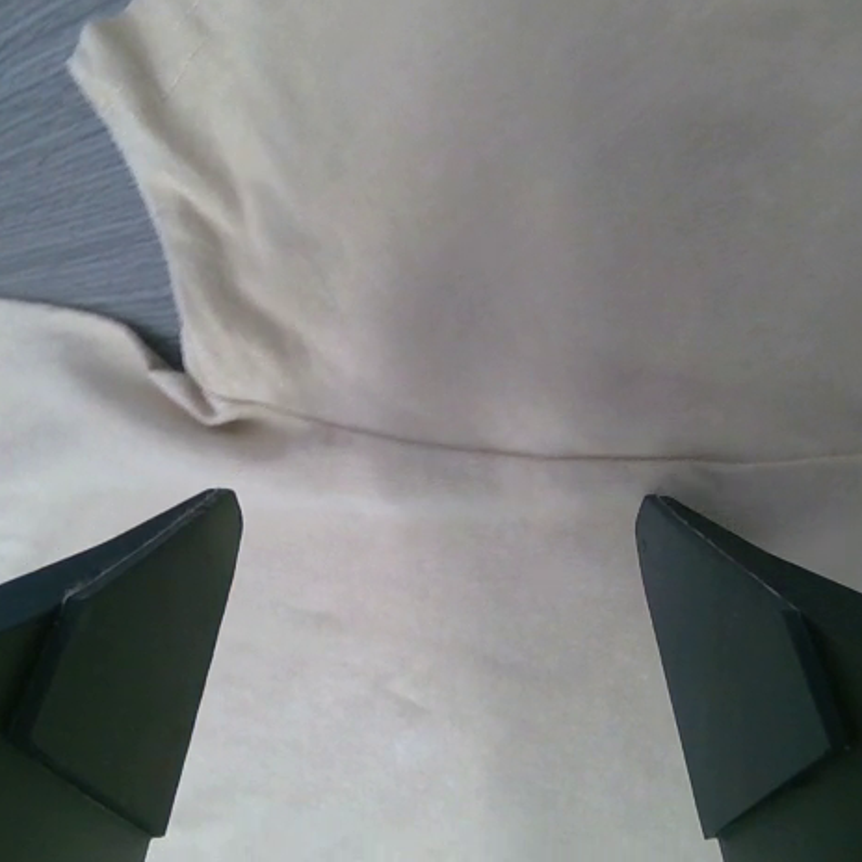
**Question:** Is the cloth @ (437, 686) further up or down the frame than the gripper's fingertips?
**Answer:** down

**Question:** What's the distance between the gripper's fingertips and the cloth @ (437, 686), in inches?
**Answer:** 3.3 in

